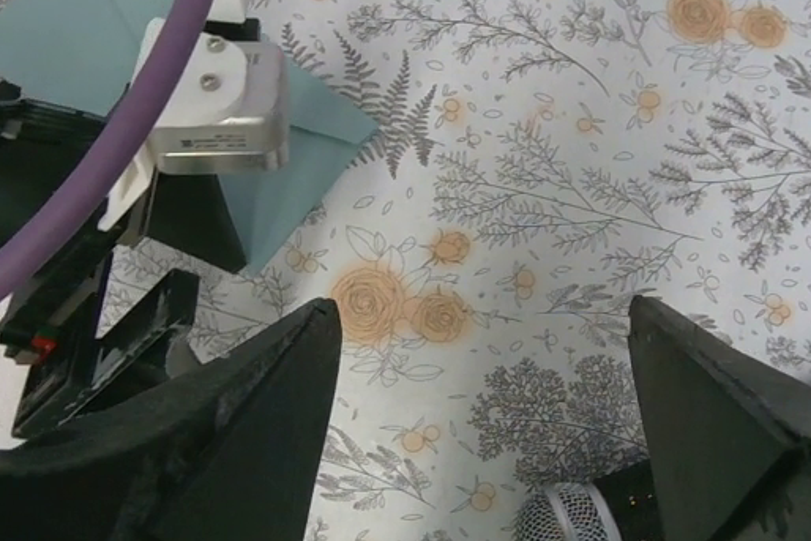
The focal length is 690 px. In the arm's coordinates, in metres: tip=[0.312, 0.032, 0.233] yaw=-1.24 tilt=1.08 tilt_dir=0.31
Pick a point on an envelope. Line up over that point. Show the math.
Envelope: at (59, 41)
Going straight down, the gripper lands at: (471, 349)
Offset right in the image ≈ -0.242 m
Offset up in the image ≈ 0.176 m
Image right, in the arm's axes = (cos(yaw), sin(yaw)) = (cos(-1.24), sin(-1.24)) = (0.325, -0.946)
Image up, in the arm's axes = (-sin(yaw), cos(yaw)) = (0.946, 0.325)
Move = offset right × image right + offset up × image up = -0.242 × (0.325, -0.946) + 0.176 × (0.946, 0.325) = (0.088, 0.286) m
Target = tip + move = (0.312, 0.032) + (0.088, 0.286) = (0.400, 0.318) m
Length of the move = √(0.088² + 0.286²) = 0.299 m
Already lined up (within 0.02 m)? 0.299 ≥ 0.02, so no
